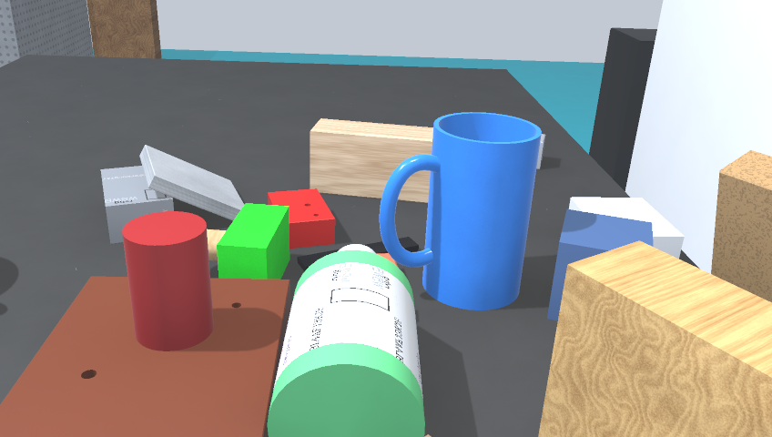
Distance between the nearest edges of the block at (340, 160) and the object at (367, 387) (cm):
18.6
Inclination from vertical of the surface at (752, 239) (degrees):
16
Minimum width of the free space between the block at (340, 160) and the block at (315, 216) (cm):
4.0
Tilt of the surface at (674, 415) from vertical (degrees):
0
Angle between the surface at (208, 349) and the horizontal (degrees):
0
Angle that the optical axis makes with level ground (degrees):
24
